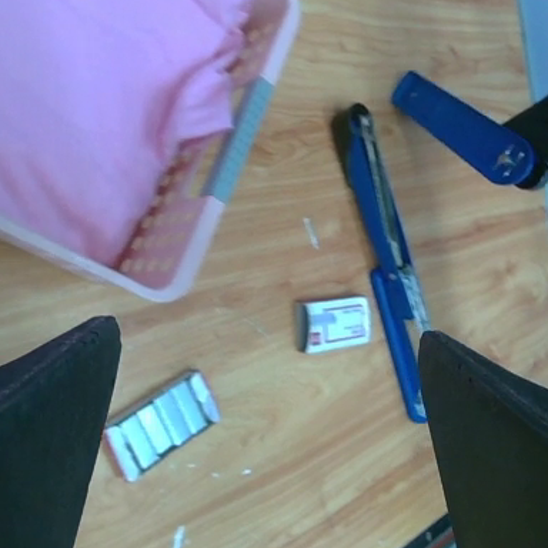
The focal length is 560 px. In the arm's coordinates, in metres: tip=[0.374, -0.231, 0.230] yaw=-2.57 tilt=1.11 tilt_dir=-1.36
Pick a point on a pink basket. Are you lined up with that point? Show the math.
Pink basket: pixel (163, 257)
Where the gripper would land if lowered straight down: (50, 332)
Gap right in the picture ≈ 0.039 m
Gap up in the picture ≈ 0.042 m
Picture right, in the arm's axes = (cos(yaw), sin(yaw)) = (cos(-2.57), sin(-2.57)) = (-0.841, -0.541)
Picture up, in the arm's axes = (-sin(yaw), cos(yaw)) = (0.541, -0.841)
Move = gap right × picture right + gap up × picture up = 0.039 × (-0.841, -0.541) + 0.042 × (0.541, -0.841) = (-0.010, -0.056) m
Target = tip + move = (0.374, -0.231) + (-0.010, -0.056) = (0.364, -0.287) m
Distance to move = √((-0.010)² + (-0.056)²) = 0.057 m
Lined up (within 0.02 m)? 0.057 ≥ 0.02, so no
